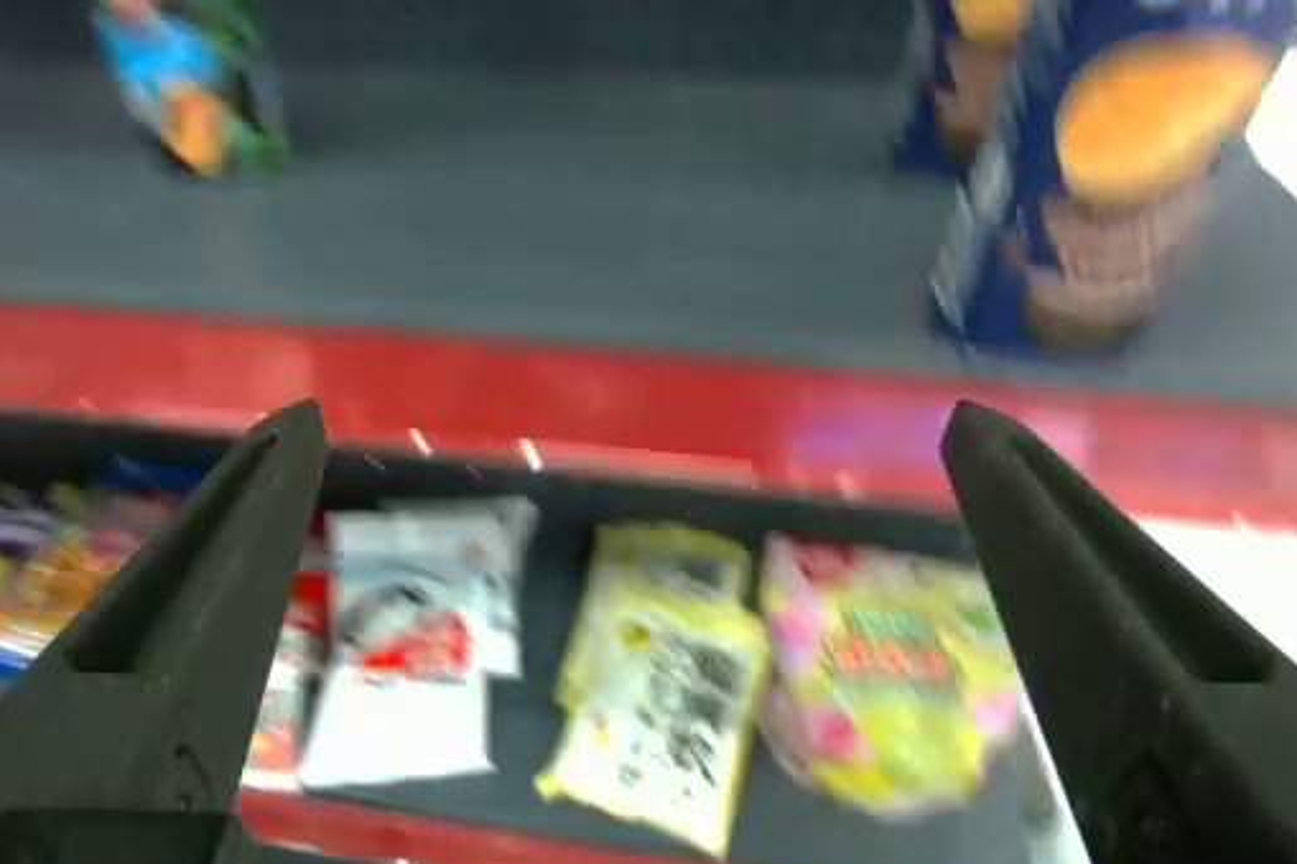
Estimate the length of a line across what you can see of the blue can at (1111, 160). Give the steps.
Actual size ~ 6.0 cm
Endpoints: (1001, 115), (1206, 199)
Size in pixels = sqrt((1206 - 1001)**2 + (199 - 115)**2) = 222 px
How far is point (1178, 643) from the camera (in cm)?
8.7
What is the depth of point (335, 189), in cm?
39.9
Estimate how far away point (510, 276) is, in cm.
33.0
